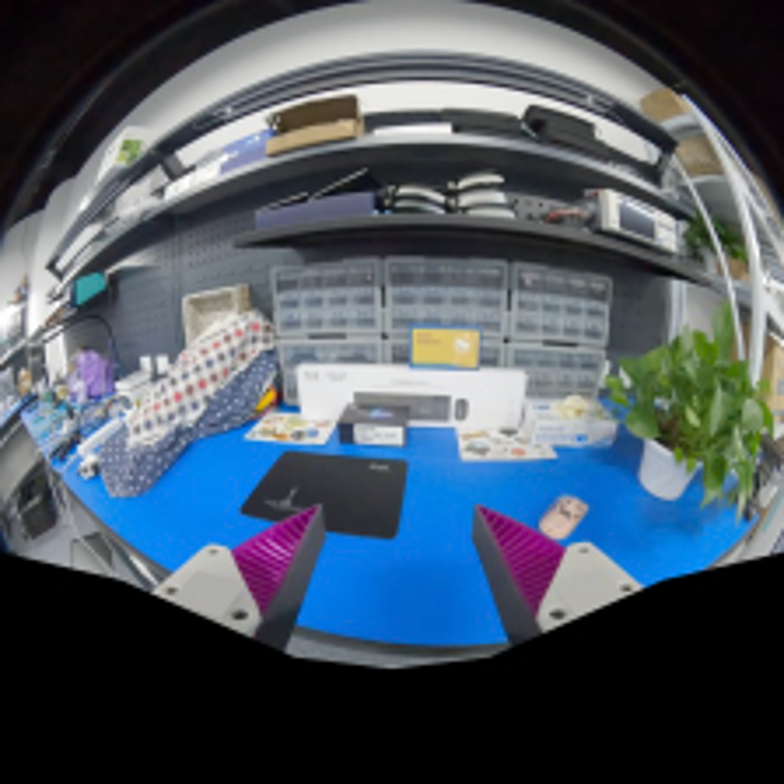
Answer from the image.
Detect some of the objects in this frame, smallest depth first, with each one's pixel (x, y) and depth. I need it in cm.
black mouse pad: [355, 495], 48.9 cm
cardboard box: [544, 425], 58.9 cm
clear plastic drawer cabinet: [565, 306], 63.2 cm
small black box: [358, 425], 63.2 cm
sticker sheet: [474, 442], 63.9 cm
yellow box: [428, 348], 64.8 cm
white keyboard box: [488, 397], 66.6 cm
clear plastic drawer cabinet: [435, 292], 66.6 cm
clear plastic drawer cabinet: [554, 372], 69.4 cm
clear plastic drawer cabinet: [320, 299], 71.6 cm
clear plastic drawer cabinet: [397, 351], 72.6 cm
sticker sheet: [278, 425], 73.5 cm
clear plastic drawer cabinet: [292, 351], 77.0 cm

